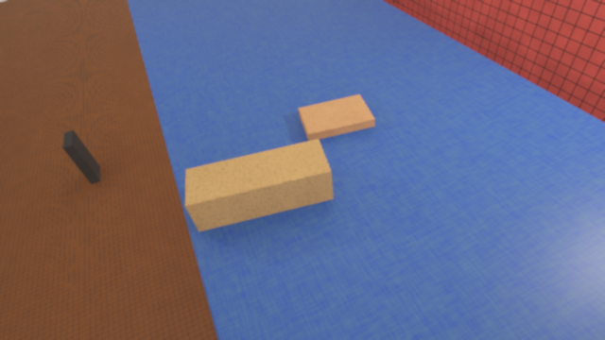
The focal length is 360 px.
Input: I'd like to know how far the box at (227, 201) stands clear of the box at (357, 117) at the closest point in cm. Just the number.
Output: 5.5
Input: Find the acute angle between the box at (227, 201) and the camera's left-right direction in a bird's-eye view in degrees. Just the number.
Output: 12
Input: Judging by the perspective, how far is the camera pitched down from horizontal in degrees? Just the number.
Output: 45
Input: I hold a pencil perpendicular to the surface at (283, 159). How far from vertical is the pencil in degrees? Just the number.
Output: 0
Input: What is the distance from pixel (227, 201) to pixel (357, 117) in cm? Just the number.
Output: 23.3
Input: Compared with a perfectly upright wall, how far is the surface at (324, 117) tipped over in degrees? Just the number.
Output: 90
